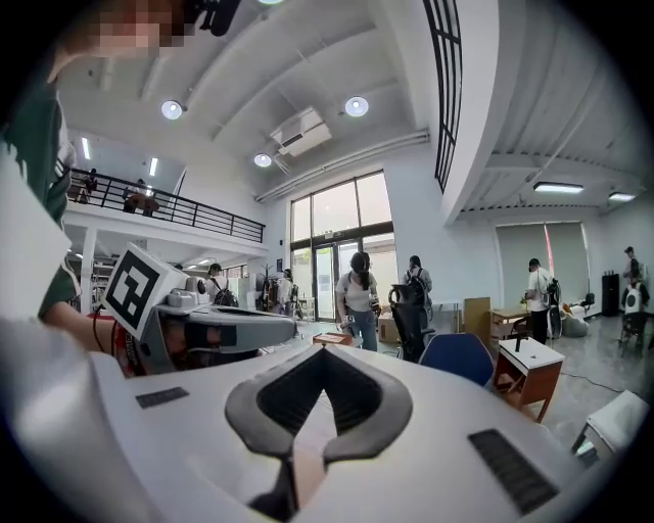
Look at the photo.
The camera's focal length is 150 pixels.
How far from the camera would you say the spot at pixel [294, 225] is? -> Approximately 5.26 metres
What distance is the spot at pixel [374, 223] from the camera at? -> Approximately 3.95 metres
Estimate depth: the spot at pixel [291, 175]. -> Approximately 4.75 metres
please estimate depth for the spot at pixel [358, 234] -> Approximately 4.12 metres
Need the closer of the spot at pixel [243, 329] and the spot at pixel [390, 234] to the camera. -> The spot at pixel [243, 329]
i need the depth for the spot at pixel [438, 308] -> Approximately 2.58 metres
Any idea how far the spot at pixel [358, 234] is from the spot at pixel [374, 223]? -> Approximately 0.54 metres
